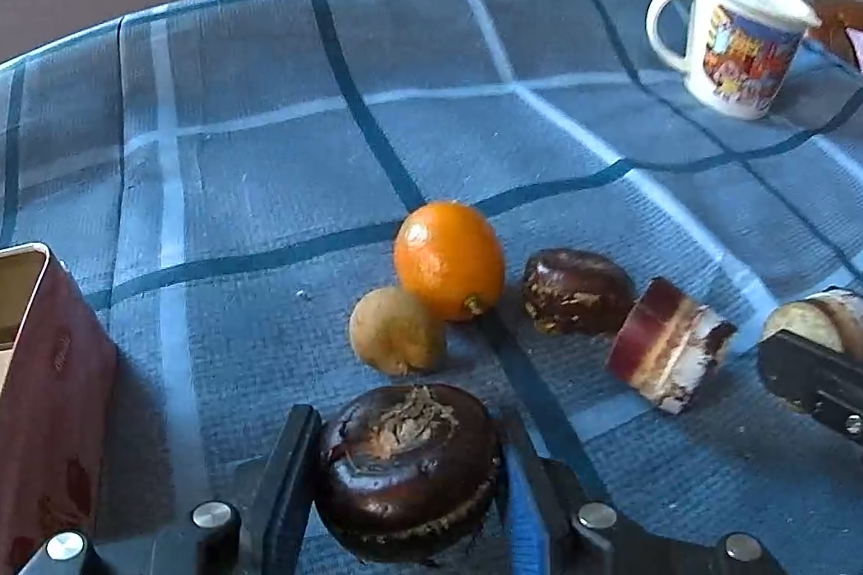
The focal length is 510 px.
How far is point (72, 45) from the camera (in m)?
0.252
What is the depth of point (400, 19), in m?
0.292
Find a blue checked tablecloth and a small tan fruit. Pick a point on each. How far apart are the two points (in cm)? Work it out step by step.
Blue checked tablecloth: pixel (271, 133), depth ~ 24.7 cm
Small tan fruit: pixel (394, 331), depth ~ 14.3 cm
Gap in the image plane ~ 11.2 cm
Depth gap = 24.7 - 14.3 = 10.4 cm
Straight-line distance = sqrt(gap in the image plane**2 + depth gap**2) = sqrt(11.2**2 + 10.4**2) = 15.3 cm
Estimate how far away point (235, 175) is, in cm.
22.5
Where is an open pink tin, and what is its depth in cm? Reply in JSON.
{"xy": [57, 364], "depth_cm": 11.9}
